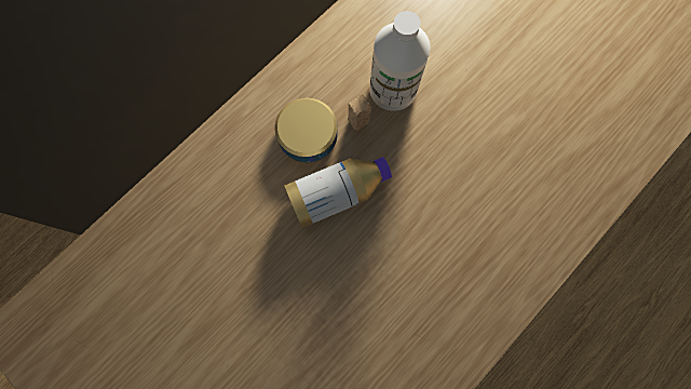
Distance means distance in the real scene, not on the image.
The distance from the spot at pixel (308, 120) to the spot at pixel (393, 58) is 14.8 centimetres.
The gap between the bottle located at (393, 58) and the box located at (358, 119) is 2.5 centimetres.
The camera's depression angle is 76 deg.
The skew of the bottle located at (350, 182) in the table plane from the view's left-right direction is 23 deg.
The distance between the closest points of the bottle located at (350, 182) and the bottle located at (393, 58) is 8.2 centimetres.
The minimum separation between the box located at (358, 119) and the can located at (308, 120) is 1.9 centimetres.
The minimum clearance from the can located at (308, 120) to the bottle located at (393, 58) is 6.5 centimetres.
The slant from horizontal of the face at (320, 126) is 0 deg.
